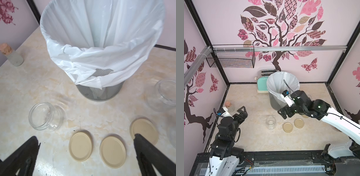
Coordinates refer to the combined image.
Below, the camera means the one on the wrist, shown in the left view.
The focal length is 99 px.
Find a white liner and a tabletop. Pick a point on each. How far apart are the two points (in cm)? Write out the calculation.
White liner: pixel (101, 38), depth: about 37.3 cm
Tabletop: pixel (9, 91), depth: about 49.7 cm
Offset in the image plane: about 48.4 cm
Depth offset = 49.7 - 37.3 = 12.4 cm
Distance = sqrt(offset in the image plane^2 + depth offset^2) = sqrt(48.4^2 + 12.4^2) = 50.0 cm
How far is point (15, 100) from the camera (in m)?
0.469
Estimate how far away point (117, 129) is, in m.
0.359
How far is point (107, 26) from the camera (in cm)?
34.4
